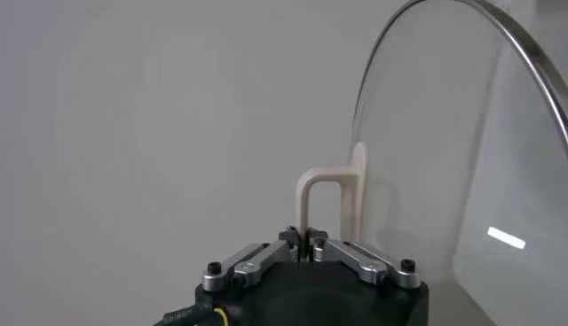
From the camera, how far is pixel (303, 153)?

That's 21.0 in.

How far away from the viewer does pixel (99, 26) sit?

I'd estimate 19.5 in.

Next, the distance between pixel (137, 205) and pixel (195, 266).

The distance is about 6.4 in.

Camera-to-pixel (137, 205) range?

Around 21.8 in.

